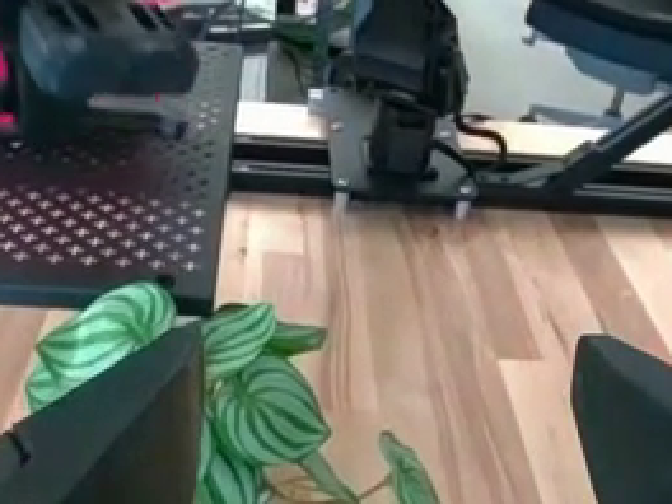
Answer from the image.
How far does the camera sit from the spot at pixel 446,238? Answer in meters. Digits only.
0.716
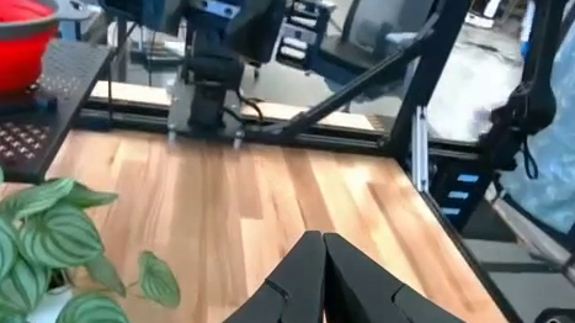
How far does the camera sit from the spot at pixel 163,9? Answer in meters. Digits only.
0.316
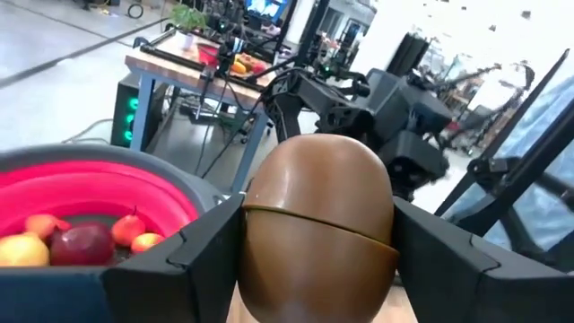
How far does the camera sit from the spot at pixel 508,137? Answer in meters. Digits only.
2.267
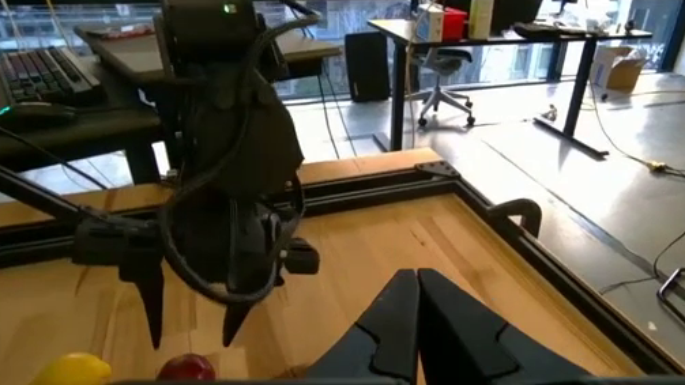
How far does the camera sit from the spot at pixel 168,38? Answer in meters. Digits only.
0.313
